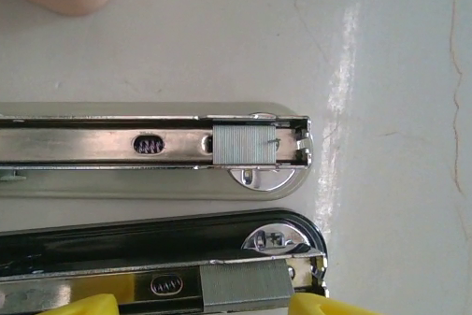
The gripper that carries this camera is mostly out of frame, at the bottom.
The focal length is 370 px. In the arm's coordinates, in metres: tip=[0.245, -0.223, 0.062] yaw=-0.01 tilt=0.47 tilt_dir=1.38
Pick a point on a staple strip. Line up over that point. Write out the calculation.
Staple strip: at (246, 142)
Going straight down, the gripper lands at: (200, 298)
Gap right in the image ≈ 0.015 m
Gap up in the image ≈ 0.045 m
Image right, in the arm's axes = (cos(yaw), sin(yaw)) = (cos(-0.01), sin(-0.01)) = (1.000, -0.010)
Image up, in the arm's axes = (-sin(yaw), cos(yaw)) = (0.010, 1.000)
Move = gap right × image right + gap up × image up = 0.015 × (1.000, -0.010) + 0.045 × (0.010, 1.000) = (0.015, 0.045) m
New position = tip + move = (0.245, -0.223) + (0.015, 0.045) = (0.260, -0.178) m
Length of the move = √(0.015² + 0.045²) = 0.047 m
Lined up already (within 0.02 m)? 0.047 ≥ 0.02, so no
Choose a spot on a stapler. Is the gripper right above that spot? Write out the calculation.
Stapler: at (85, 144)
Going straight down, the gripper lands at: (200, 298)
Gap right in the image ≈ -0.033 m
Gap up in the image ≈ 0.045 m
Image right, in the arm's axes = (cos(yaw), sin(yaw)) = (cos(-0.01), sin(-0.01)) = (1.000, -0.010)
Image up, in the arm's axes = (-sin(yaw), cos(yaw)) = (0.010, 1.000)
Move = gap right × image right + gap up × image up = -0.033 × (1.000, -0.010) + 0.045 × (0.010, 1.000) = (-0.033, 0.045) m
New position = tip + move = (0.245, -0.223) + (-0.033, 0.045) = (0.212, -0.178) m
Length of the move = √((-0.033)² + 0.045²) = 0.056 m
Lined up (within 0.02 m)? 0.056 ≥ 0.02, so no
